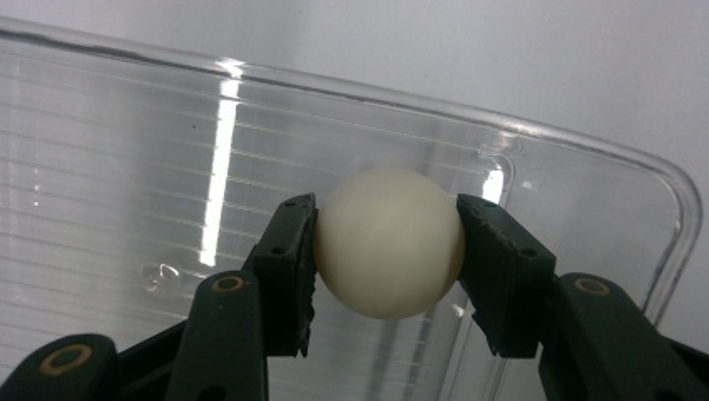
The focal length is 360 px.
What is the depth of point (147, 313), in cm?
15.2
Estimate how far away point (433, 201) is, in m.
0.09
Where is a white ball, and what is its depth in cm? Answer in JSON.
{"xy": [390, 238], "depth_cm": 7.7}
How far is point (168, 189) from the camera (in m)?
0.14
